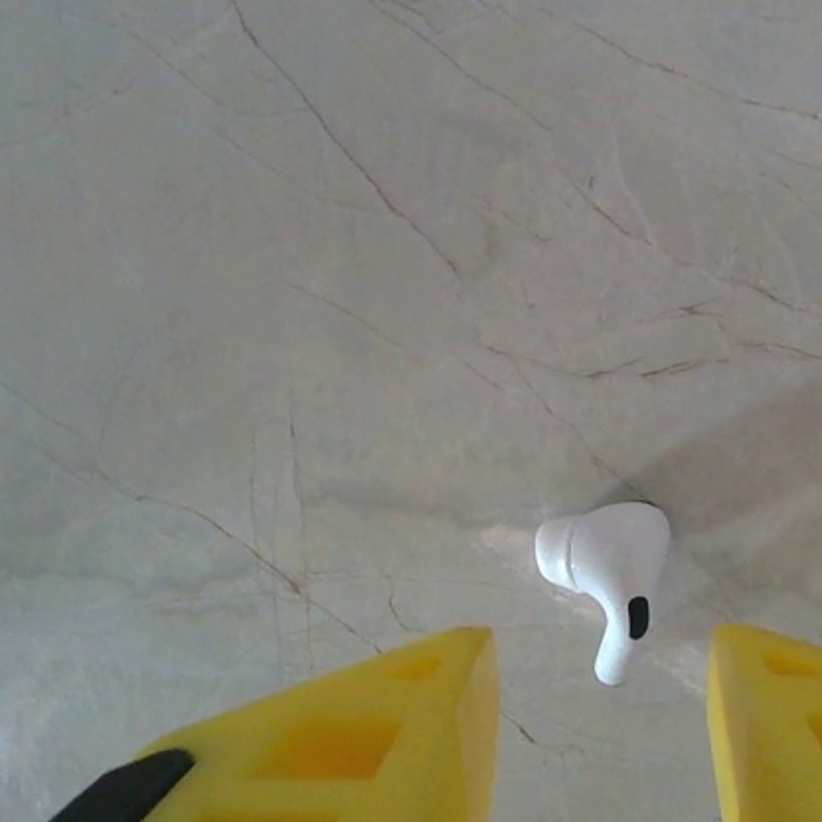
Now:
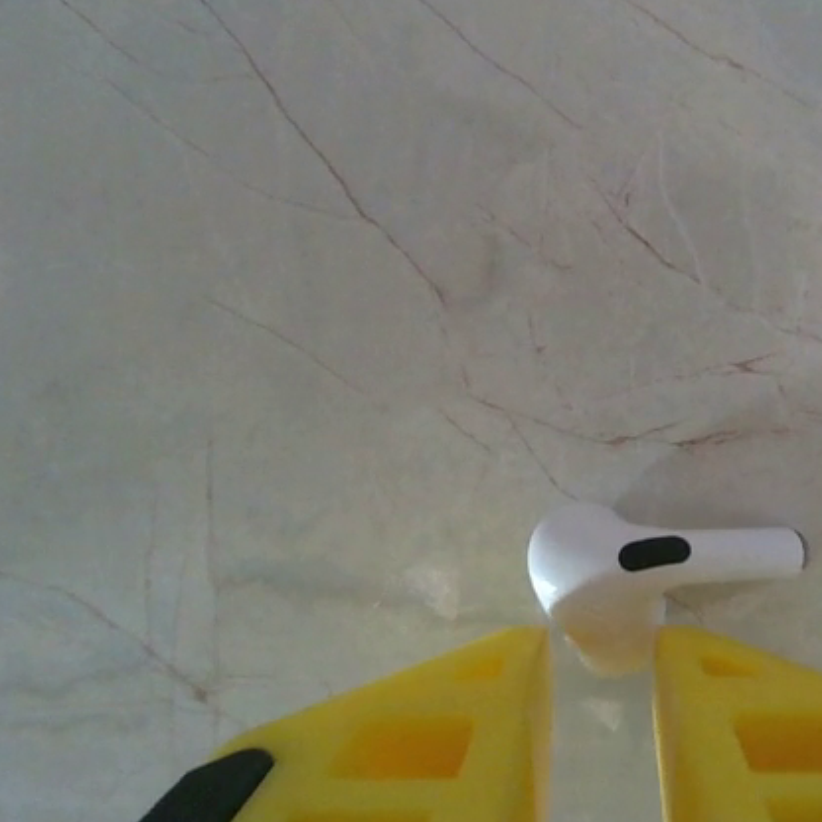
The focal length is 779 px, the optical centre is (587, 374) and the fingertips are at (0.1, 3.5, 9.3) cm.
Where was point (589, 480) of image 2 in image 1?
[576, 408]
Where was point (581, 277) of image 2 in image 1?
[560, 247]
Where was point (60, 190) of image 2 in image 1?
[174, 205]
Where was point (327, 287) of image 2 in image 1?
[369, 267]
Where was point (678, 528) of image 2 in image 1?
[649, 444]
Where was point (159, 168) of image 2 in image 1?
[242, 184]
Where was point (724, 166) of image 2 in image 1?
[664, 151]
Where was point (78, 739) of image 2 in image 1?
[210, 624]
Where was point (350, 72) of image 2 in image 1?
[377, 100]
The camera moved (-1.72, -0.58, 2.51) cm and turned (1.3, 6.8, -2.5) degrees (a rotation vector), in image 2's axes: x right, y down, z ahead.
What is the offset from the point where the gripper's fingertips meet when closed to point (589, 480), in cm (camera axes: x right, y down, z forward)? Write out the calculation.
Same point in image 1: (576, 408)
Lens distortion: small
With the camera's turn undone = (576, 408) rotated by (-1.3, -6.8, 2.5) degrees = (481, 424)
Parallax in x = 481 - 589 = -108 px
Pixels from centre = 481 - 587 = -106 px
Depth = (focal length · move right - pixels from centre · move ahead) / parallax = (779 · (-1.72) - (-106) · 2.51) / (-108) = (-1339.88 - (-266.06)) / (-108) = -1073.82 / (-108) = 9.9 cm
Right of the camera = (x - centre x) · depth / focal length = (589 - 587) · 9.9 / 779 = 0.0 cm
Down from the camera = (y - centre y) · depth / focal length = (480 - 374) · 9.9 / 779 = 1.3 cm
Offset = (right, down, depth) - fingertips = (0.0, 1.3, 9.9) - (0.1, 3.5, 9.3) = (-0.1, -2.2, 0.6) cm
Between the fingers? no
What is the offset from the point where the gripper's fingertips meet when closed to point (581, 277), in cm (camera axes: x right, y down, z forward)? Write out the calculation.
Same point in image 1: (560, 247)
Lens distortion: small
With the camera's turn undone = (560, 247) rotated by (-1.3, -6.8, 2.5) degrees = (472, 261)
Parallax in x = 472 - 581 = -109 px
Pixels from centre = 472 - 587 = -115 px
Depth = (focal length · move right - pixels from centre · move ahead) / parallax = (779 · (-1.72) - (-115) · 2.51) / (-109) = (-1339.88 - (-288.65)) / (-109) = -1051.23 / (-109) = 9.6 cm
Right of the camera = (x - centre x) · depth / focal length = (581 - 587) · 9.6 / 779 = -0.1 cm
Down from the camera = (y - centre y) · depth / focal length = (277 - 374) · 9.6 / 779 = -1.2 cm
Offset = (right, down, depth) - fingertips = (-0.1, -1.2, 9.6) - (0.1, 3.5, 9.3) = (-0.2, -4.7, 0.3) cm
Between the fingers? no
